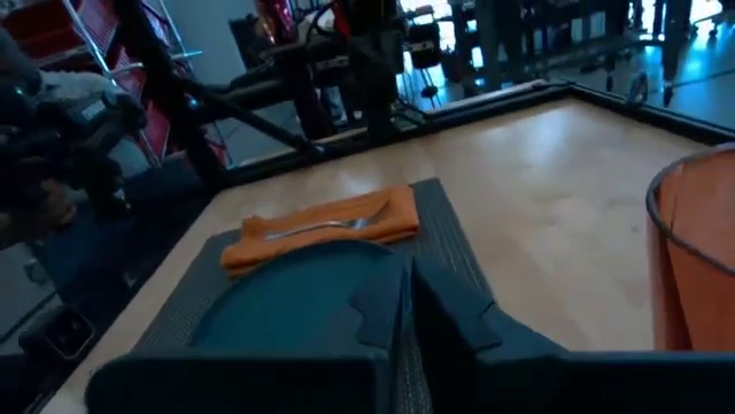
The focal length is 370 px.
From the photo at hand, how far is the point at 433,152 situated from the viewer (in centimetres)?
65.4

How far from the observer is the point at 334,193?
0.61 m

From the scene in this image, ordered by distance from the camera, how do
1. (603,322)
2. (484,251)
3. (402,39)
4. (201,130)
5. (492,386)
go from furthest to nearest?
1. (201,130)
2. (402,39)
3. (484,251)
4. (603,322)
5. (492,386)

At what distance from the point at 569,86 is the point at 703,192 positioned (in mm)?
722

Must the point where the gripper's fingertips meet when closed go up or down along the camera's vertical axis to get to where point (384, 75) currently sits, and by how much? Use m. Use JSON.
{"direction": "up", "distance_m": 0.215}

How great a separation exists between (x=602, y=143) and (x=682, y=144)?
85 mm

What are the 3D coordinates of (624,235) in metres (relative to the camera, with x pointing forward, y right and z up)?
(0.324, 0.224, -0.023)

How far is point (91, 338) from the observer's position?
40.0cm

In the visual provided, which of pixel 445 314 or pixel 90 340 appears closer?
pixel 445 314

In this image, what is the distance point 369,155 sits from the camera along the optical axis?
0.74m

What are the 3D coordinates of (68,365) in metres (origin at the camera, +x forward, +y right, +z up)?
(0.369, -0.301, -0.156)

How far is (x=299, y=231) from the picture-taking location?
0.48m

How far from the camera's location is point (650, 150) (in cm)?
45.0

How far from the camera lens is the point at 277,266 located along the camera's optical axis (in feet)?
1.27

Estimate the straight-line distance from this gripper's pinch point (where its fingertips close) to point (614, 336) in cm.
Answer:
20.7

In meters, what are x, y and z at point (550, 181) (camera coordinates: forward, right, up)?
(0.447, 0.219, 0.033)

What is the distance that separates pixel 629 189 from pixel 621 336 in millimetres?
212

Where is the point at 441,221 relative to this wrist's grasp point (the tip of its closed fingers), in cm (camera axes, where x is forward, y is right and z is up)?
(31.9, 7.2, 0.4)

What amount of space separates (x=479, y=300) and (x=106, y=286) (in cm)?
59.9

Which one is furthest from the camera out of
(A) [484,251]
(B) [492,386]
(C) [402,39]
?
(C) [402,39]

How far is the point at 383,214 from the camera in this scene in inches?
17.90

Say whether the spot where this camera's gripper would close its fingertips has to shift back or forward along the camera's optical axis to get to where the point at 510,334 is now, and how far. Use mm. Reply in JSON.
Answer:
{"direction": "back", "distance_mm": 46}

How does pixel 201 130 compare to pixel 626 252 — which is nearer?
pixel 626 252

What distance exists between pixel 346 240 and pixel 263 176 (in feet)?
1.57

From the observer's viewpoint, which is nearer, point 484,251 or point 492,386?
point 492,386

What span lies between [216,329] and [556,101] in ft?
2.33

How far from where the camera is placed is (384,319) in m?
0.07
